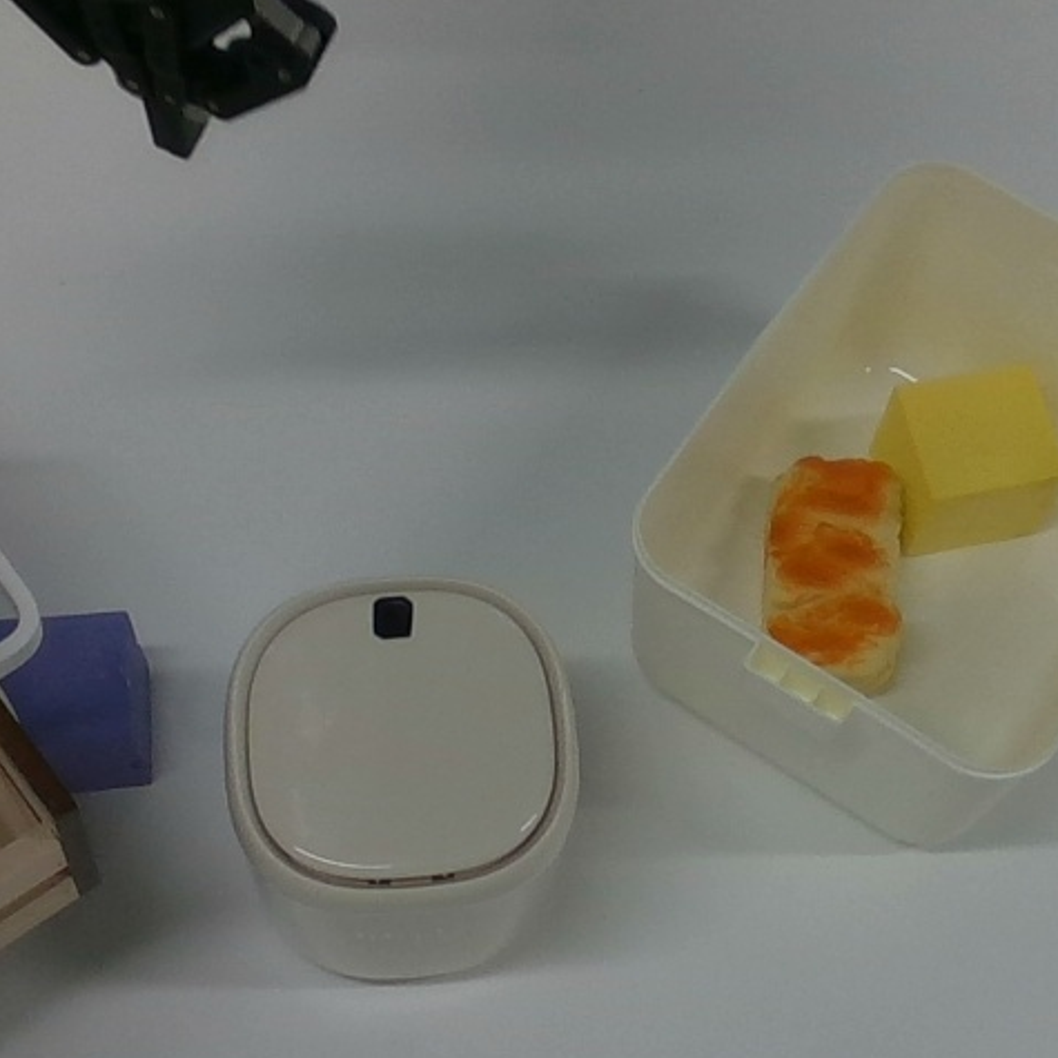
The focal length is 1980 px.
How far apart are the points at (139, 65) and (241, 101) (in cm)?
4.0
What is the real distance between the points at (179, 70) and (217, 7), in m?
0.04
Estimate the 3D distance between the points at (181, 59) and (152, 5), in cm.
3.2
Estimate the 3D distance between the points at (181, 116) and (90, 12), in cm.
6.6
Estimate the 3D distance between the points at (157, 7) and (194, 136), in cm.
9.6
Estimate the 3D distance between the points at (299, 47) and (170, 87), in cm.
6.6
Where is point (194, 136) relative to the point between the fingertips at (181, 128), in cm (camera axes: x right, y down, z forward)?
0.7, 0.6, -1.3
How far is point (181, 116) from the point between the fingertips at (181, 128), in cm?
2.5
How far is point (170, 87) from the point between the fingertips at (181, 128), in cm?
5.0
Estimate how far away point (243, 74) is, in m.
0.66
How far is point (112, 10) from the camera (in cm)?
65.4
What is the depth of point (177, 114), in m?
0.71
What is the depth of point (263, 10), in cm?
64.0
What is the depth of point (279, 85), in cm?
65.8
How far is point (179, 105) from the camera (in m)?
0.70
